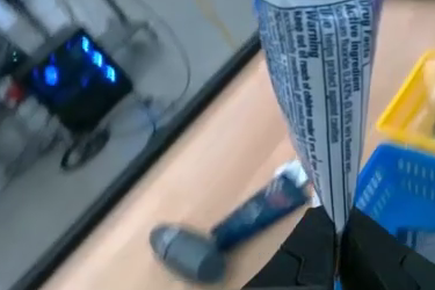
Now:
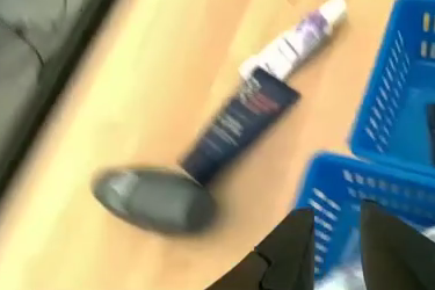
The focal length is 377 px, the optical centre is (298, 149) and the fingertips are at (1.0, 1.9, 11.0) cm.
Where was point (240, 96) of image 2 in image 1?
[266, 192]
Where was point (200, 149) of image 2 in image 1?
[227, 224]
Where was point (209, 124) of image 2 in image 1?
[239, 208]
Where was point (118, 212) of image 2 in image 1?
[160, 256]
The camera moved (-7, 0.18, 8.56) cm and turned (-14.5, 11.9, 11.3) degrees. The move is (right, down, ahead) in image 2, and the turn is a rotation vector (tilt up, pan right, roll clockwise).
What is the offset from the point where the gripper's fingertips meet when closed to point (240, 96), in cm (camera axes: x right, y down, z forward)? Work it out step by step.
Match in image 1: (266, 192)
Lens distortion: small
With the camera's turn undone = (266, 192) rotated by (14.5, -11.9, -11.3) degrees = (184, 110)
Parallax in x = 184 − 240 = -56 px
Pixels from centre = 184 − 298 = -114 px
Depth = (focal length × move right − pixels from centre × move ahead) ÷ parallax = (377 × (-7) − (-114) × 8.56) ÷ (-56) = (-2639 − (-975.84)) ÷ (-56) = -1663.16 ÷ (-56) = 29.7 cm
Right of the camera = (x − centre x) × depth ÷ focal length = (240 − 298) × 29.7 ÷ 377 = -4.6 cm
Down from the camera = (y − centre y) × depth ÷ focal length = (96 − 149) × 29.7 ÷ 377 = -4.2 cm
Offset = (right, down, depth) − fingertips = (-4.6, -4.2, 29.7) − (1.0, 1.9, 11.0) = (-5.6, -6.1, 18.7) cm
Between the fingers? no
